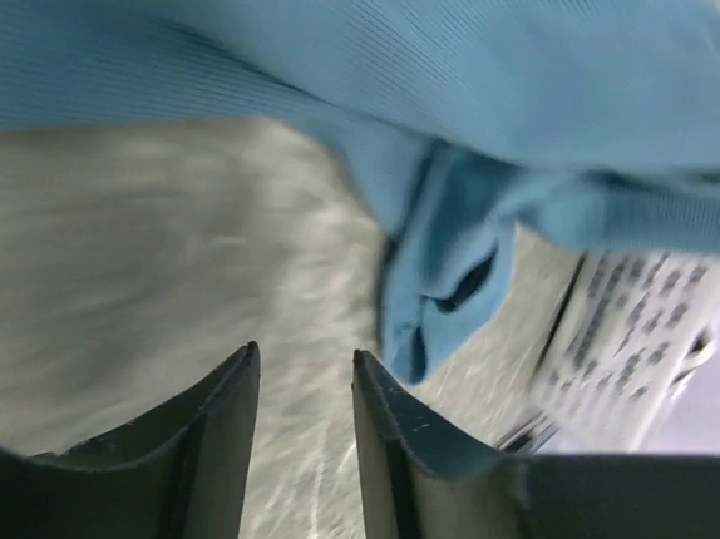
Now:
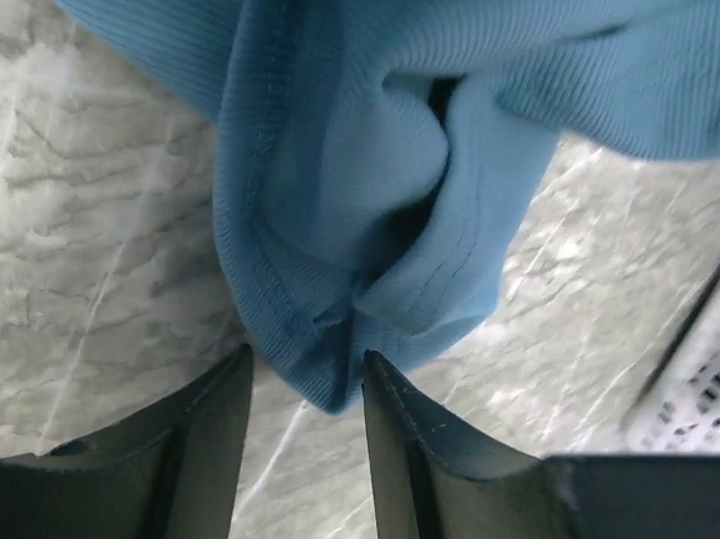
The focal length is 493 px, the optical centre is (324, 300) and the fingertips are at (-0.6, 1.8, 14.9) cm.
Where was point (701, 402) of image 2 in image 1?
[577, 361]
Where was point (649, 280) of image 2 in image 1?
[540, 289]
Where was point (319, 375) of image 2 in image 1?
[405, 360]
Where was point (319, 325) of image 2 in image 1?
[405, 330]
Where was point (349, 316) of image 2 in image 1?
[419, 326]
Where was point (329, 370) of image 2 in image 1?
[410, 358]
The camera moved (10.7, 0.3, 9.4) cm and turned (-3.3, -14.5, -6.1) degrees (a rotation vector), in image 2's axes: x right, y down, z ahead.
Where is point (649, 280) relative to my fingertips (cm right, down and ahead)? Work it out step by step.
Match in image 1: (540, 289)
Lens distortion: small
With the camera's turn undone = (540, 289) rotated by (3.3, 14.5, 6.1) degrees = (713, 291)
Shift in x = 713 − 649 = 64 px
Pixels from centre = 713 − 324 = 389 px
Depth = (focal length × move right − pixels from centre × move ahead) ÷ shift = (493 × 10.7 − 389 × 9.4) ÷ 64 = (5275.1 − 3656.6) ÷ 64 = 1618.5 ÷ 64 = 25.3 cm
Right of the camera ≈ 16.9 cm
Down from the camera ≈ -1.1 cm
Offset = (right, down, depth) − fingertips = (16.9, -1.1, 25.3) − (-0.6, 1.8, 14.9) = (17.5, -2.9, 10.4) cm
If I closed now, would that point be between the fingertips? no
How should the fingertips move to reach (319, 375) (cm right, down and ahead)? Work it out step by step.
Match in image 1: (405, 360)
Lens distortion: small
With the camera's turn undone = (405, 360) rotated by (3.3, 14.5, 6.1) degrees = (535, 351)
Shift in x = 535 − 319 = 216 px
Pixels from centre = 535 − 324 = 211 px
Depth = (focal length × move right − pixels from centre × move ahead) ÷ shift = (493 × 10.7 − 211 × 9.4) ÷ 216 = (5275.1 − 1983.4) ÷ 216 = 3291.7 ÷ 216 = 15.2 cm
Right of the camera = (x − centre x) × depth ÷ focal length = (319 − 324) × 15.2 ÷ 493 = -0.2 cm
Down from the camera = (y − centre y) × depth ÷ focal length = (375 − 300) × 15.2 ÷ 493 = 2.3 cm
Offset = (right, down, depth) − fingertips = (-0.2, 2.3, 15.2) − (-0.6, 1.8, 14.9) = (0.4, 0.5, 0.3) cm
If I closed now, would that point be between the fingertips? yes
